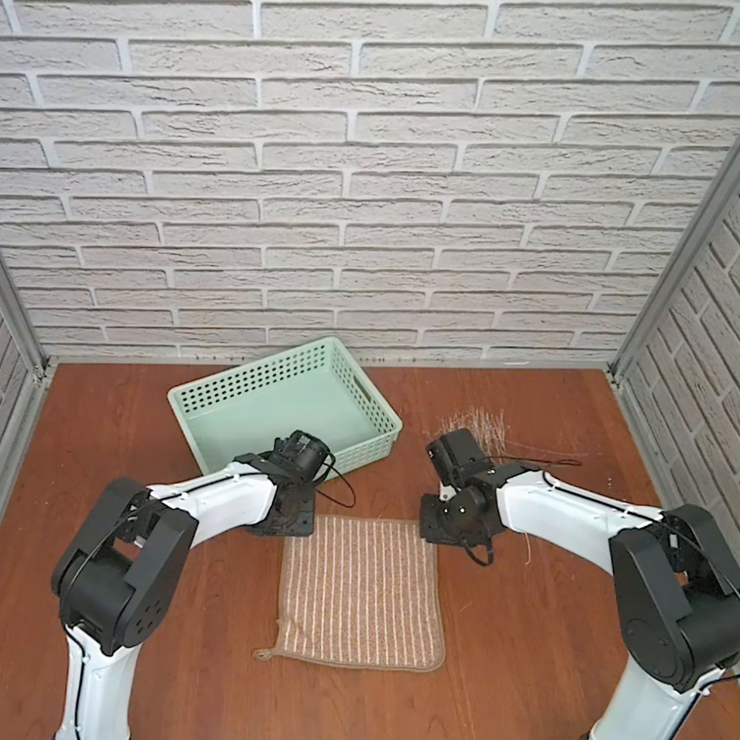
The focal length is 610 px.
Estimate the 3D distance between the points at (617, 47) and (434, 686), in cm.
89.9
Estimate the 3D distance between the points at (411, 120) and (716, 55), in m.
0.409
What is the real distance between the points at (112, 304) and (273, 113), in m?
0.478
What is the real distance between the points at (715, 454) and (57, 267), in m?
1.160
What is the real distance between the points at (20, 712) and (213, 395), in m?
0.576
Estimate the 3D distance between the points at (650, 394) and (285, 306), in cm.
72.1
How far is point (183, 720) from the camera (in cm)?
81.9
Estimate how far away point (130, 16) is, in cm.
79.4
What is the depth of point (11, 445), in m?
1.152
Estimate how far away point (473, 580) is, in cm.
94.5
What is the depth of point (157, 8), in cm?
78.4
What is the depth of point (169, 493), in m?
0.588
